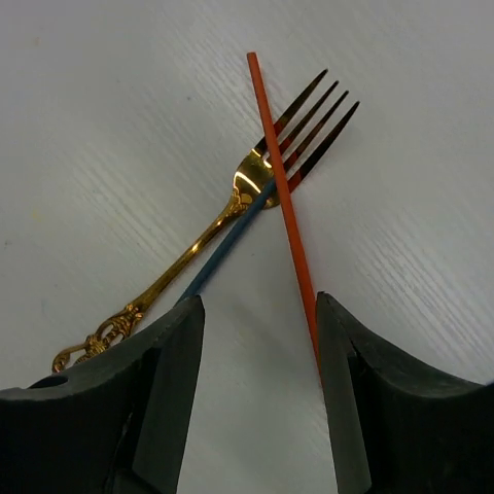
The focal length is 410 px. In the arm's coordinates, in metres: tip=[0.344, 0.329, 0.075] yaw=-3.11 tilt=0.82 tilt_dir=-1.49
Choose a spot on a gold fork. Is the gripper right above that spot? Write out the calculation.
Gold fork: pixel (241, 190)
Spot straight below the gripper: (267, 285)
Error right in the image ≈ -0.011 m
Error up in the image ≈ 0.043 m
Image right, in the arm's axes = (cos(yaw), sin(yaw)) = (cos(-3.11), sin(-3.11)) = (-1.000, -0.032)
Image up, in the arm's axes = (-sin(yaw), cos(yaw)) = (0.032, -1.000)
Move = error right · image right + error up · image up = -0.011 · (-1.000, -0.032) + 0.043 · (0.032, -1.000) = (0.012, -0.043) m
New position = tip + move = (0.344, 0.329) + (0.012, -0.043) = (0.356, 0.286) m
Length of the move = √(0.012² + (-0.043)²) = 0.045 m
Lined up (within 0.02 m)? 0.045 ≥ 0.02, so no
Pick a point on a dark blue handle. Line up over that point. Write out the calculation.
Dark blue handle: pixel (218, 254)
Spot straight below the gripper: (267, 285)
Error right in the image ≈ -0.022 m
Error up in the image ≈ 0.015 m
Image right, in the arm's axes = (cos(yaw), sin(yaw)) = (cos(-3.11), sin(-3.11)) = (-1.000, -0.032)
Image up, in the arm's axes = (-sin(yaw), cos(yaw)) = (0.032, -1.000)
Move = error right · image right + error up · image up = -0.022 · (-1.000, -0.032) + 0.015 · (0.032, -1.000) = (0.022, -0.014) m
New position = tip + move = (0.344, 0.329) + (0.022, -0.014) = (0.366, 0.315) m
Length of the move = √(0.022² + (-0.014)²) = 0.026 m
Lined up before moving (within 0.02 m)? 0.026 ≥ 0.02, so no
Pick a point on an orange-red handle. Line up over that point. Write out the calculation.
Orange-red handle: pixel (284, 201)
Spot straight below the gripper: (267, 285)
Error right in the image ≈ 0.009 m
Error up in the image ≈ 0.039 m
Image right, in the arm's axes = (cos(yaw), sin(yaw)) = (cos(-3.11), sin(-3.11)) = (-1.000, -0.032)
Image up, in the arm's axes = (-sin(yaw), cos(yaw)) = (0.032, -1.000)
Move = error right · image right + error up · image up = 0.009 · (-1.000, -0.032) + 0.039 · (0.032, -1.000) = (-0.008, -0.039) m
New position = tip + move = (0.344, 0.329) + (-0.008, -0.039) = (0.336, 0.290) m
Length of the move = √((-0.008)² + (-0.039)²) = 0.040 m
Lined up before moving (within 0.02 m)? 0.040 ≥ 0.02, so no
